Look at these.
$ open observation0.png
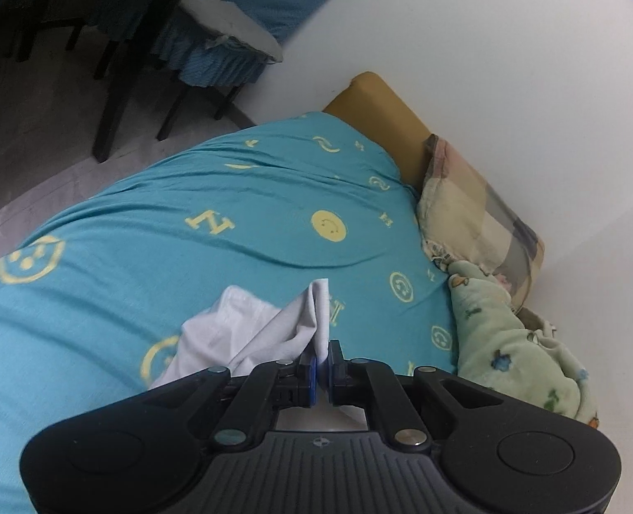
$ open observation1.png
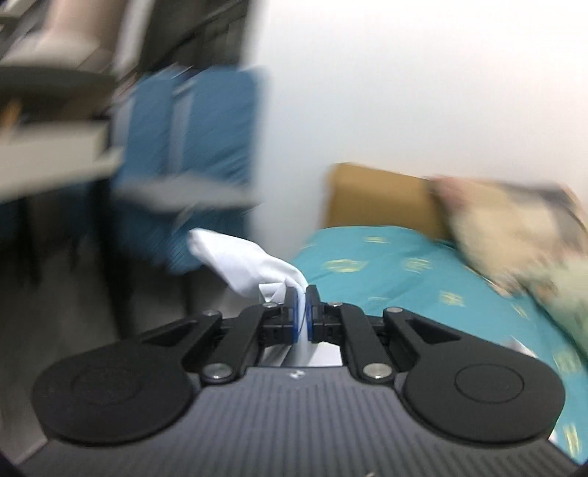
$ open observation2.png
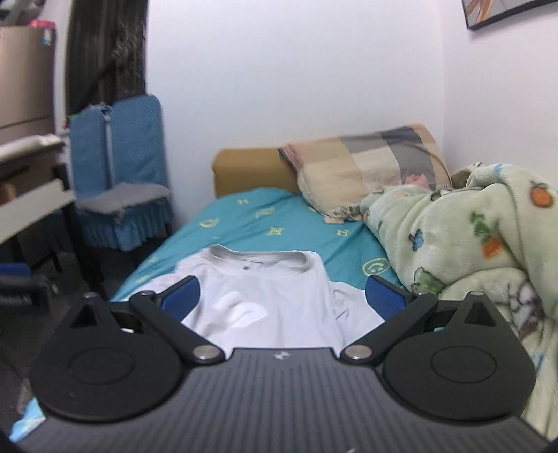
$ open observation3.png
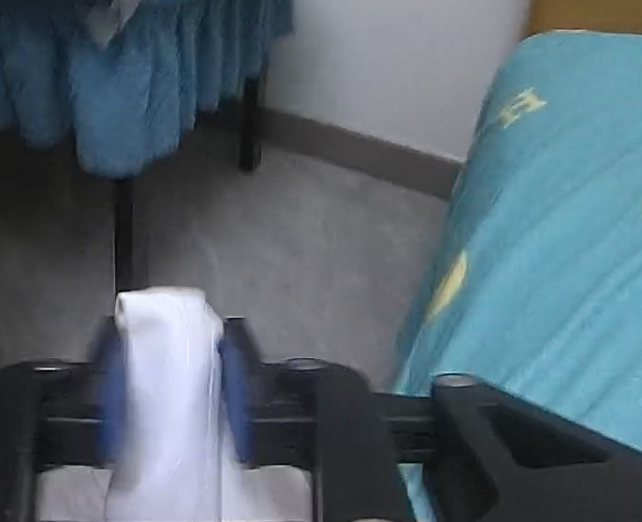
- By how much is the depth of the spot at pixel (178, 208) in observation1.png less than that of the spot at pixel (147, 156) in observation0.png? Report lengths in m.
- 0.144 meters
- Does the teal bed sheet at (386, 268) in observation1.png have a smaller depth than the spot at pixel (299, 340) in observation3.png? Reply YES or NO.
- YES
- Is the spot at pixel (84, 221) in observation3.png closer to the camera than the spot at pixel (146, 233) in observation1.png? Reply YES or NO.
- NO
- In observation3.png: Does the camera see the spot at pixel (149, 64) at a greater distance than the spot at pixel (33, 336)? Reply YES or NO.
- NO
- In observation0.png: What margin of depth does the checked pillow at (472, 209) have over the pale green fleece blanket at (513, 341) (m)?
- 0.338 meters
